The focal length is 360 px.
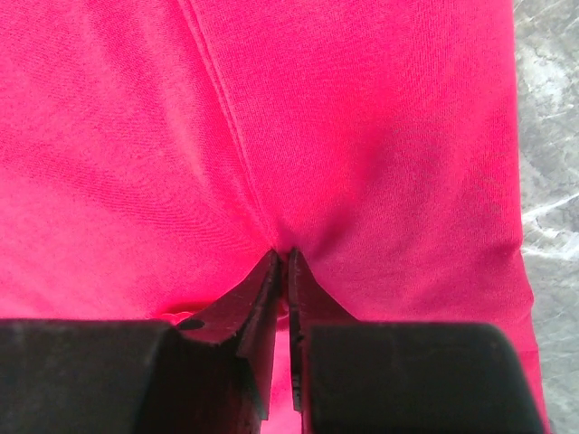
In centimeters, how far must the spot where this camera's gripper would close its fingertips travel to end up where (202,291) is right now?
4.3

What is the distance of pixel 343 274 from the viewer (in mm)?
151

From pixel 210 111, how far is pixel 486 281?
0.130m

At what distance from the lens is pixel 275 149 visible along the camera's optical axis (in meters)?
0.122

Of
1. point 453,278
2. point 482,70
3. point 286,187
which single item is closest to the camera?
point 482,70

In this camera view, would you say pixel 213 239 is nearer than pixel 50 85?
No

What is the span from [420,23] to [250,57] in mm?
51

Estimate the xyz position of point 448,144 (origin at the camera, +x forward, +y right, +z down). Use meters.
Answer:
(0.119, 0.051, -0.024)

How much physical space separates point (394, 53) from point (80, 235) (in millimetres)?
138

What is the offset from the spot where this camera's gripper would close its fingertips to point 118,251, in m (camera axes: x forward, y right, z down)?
(0.001, -0.071, -0.003)

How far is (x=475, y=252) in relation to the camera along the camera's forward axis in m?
0.142

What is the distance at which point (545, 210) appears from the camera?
0.451 feet

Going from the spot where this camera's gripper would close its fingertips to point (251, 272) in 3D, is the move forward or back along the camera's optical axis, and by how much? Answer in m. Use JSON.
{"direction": "back", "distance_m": 0.032}

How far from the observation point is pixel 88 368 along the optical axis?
3.1 centimetres

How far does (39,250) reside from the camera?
151 millimetres

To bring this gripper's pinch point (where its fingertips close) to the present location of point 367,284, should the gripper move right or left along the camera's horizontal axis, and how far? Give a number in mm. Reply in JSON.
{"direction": "right", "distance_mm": 36}

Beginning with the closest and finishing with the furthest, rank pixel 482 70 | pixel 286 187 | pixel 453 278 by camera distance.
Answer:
pixel 482 70 < pixel 286 187 < pixel 453 278

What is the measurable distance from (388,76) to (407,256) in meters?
0.070

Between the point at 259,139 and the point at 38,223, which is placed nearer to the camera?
the point at 259,139

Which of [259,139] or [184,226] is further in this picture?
[184,226]

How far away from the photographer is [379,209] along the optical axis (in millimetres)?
133

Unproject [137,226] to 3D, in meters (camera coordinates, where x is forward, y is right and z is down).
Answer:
(0.143, -0.064, 0.005)

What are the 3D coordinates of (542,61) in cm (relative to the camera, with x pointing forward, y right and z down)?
(10.8, 7.6, -4.7)

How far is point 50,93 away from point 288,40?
0.079 metres

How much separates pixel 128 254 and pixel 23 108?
0.214 ft

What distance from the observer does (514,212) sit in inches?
5.20

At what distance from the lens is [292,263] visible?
12.6cm
